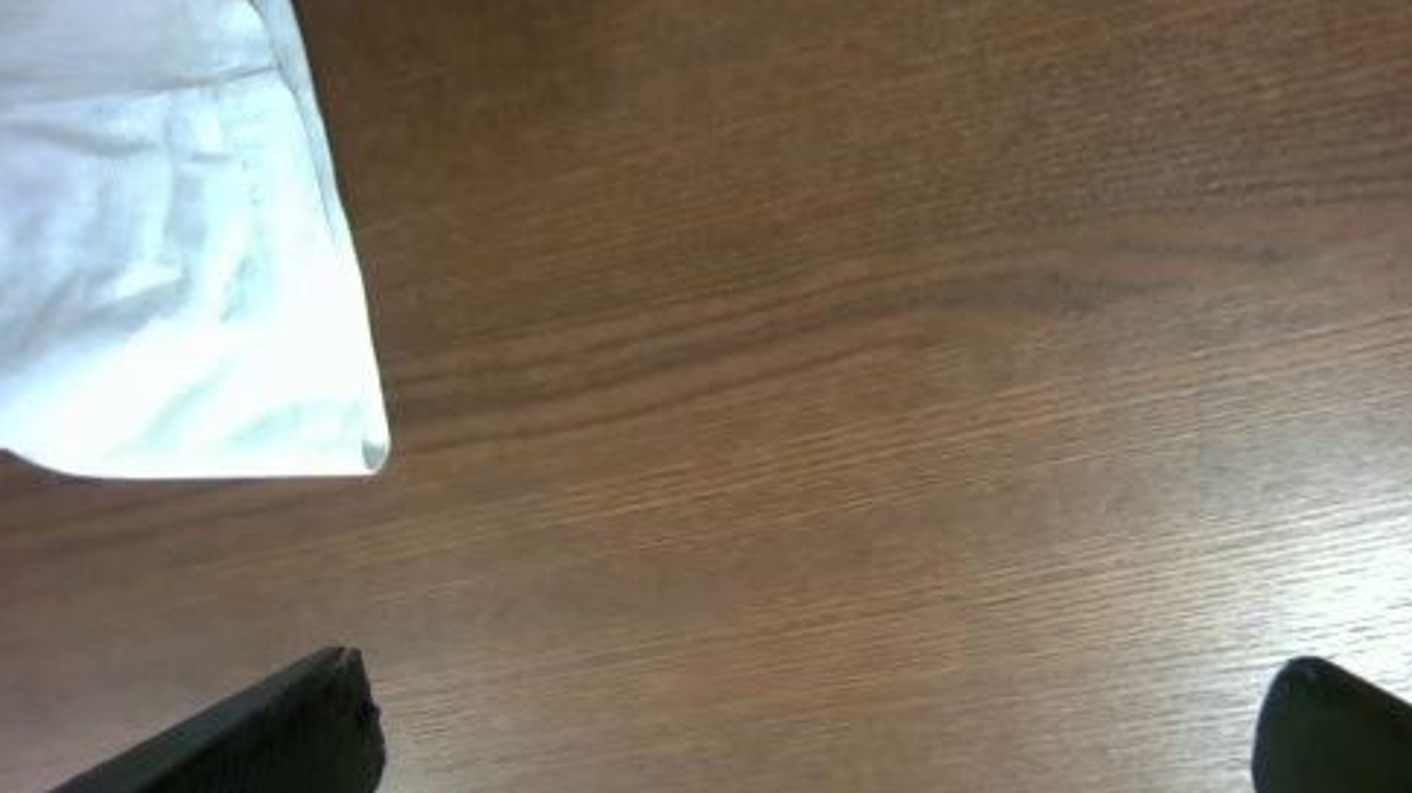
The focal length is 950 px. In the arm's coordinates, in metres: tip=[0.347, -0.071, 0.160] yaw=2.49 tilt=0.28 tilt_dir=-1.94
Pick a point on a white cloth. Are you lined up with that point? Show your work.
White cloth: at (135, 342)
Spot straight below the gripper: (870, 384)
Error right in the picture ~ -0.219 m
Error up in the picture ~ 0.007 m
Picture right, in the arm's axes = (cos(yaw), sin(yaw)) = (cos(2.49), sin(2.49)) = (-0.795, 0.606)
Picture up, in the arm's axes = (-sin(yaw), cos(yaw)) = (-0.606, -0.795)
Move = error right * picture right + error up * picture up = -0.219 * (-0.795, 0.606) + 0.007 * (-0.606, -0.795) = (0.170, -0.138) m
Goal = tip + move = (0.347, -0.071) + (0.170, -0.138) = (0.517, -0.209) m
Length of the move = sqrt(0.170**2 + (-0.138)**2) = 0.219 m
Lined up (within 0.02 m)? 0.219 >= 0.02, so no
